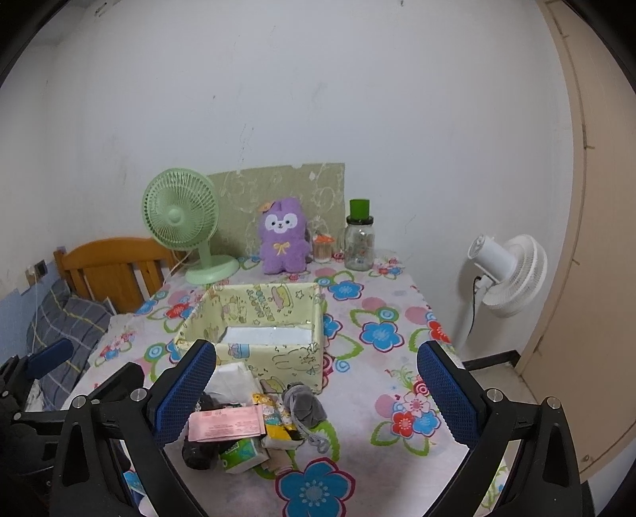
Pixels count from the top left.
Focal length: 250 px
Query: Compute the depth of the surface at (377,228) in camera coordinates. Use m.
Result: It's roughly 0.759 metres from the lens.
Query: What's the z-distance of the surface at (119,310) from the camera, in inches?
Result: Roughly 35.1 inches.
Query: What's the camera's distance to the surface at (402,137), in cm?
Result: 63.0 centimetres.
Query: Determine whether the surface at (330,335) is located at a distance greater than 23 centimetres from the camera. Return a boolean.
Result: True
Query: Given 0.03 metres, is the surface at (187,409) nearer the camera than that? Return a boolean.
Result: False
